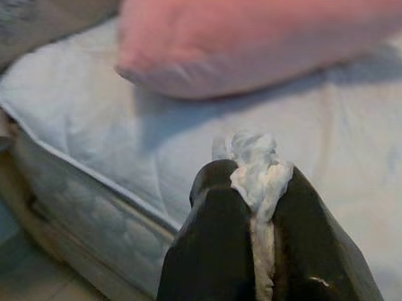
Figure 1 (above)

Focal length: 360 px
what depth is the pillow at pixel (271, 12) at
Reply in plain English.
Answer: It's about 42.6 cm away.
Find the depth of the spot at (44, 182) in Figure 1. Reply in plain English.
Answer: Approximately 68.3 cm.
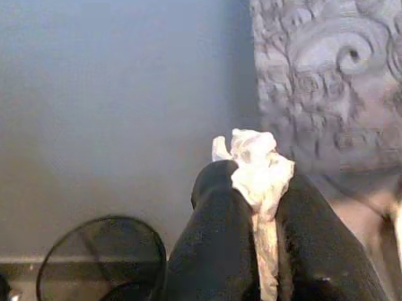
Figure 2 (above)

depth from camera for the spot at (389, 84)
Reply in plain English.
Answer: Depth: 30.3 cm.
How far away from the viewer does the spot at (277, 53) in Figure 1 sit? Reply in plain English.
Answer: The depth is 42.8 cm.
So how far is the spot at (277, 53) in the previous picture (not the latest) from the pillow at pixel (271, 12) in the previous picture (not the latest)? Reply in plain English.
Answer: I'd say 4.9 cm.
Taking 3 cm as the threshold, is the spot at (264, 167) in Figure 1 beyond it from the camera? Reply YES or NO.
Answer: YES
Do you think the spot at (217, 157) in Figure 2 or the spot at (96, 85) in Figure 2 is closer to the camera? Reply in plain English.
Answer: The spot at (217, 157) in Figure 2 is closest.
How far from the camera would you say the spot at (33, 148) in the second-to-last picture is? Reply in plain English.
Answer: 62.4 cm, roughly.
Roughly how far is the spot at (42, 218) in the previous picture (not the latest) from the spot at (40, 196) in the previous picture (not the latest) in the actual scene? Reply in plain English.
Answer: Estimated: 10.6 cm.
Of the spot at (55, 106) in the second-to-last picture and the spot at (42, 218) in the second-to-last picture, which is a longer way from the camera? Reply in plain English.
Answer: The spot at (42, 218) in the second-to-last picture.
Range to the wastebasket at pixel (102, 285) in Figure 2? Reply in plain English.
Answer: Somewhere near 84.4 cm.
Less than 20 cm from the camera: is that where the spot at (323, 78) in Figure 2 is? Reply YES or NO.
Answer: NO
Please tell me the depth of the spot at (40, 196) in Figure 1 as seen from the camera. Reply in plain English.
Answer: 76.6 cm, roughly.
